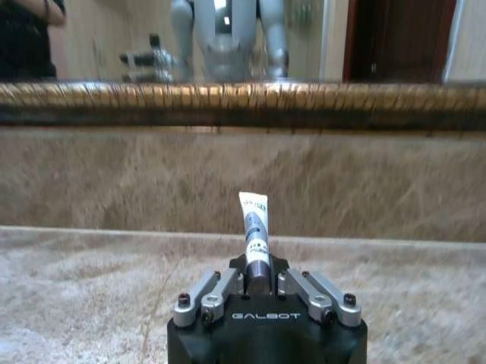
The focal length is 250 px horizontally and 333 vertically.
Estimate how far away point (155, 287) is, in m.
0.306
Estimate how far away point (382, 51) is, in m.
1.225
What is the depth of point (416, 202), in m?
0.367
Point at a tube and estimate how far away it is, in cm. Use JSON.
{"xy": [254, 204], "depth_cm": 25.9}
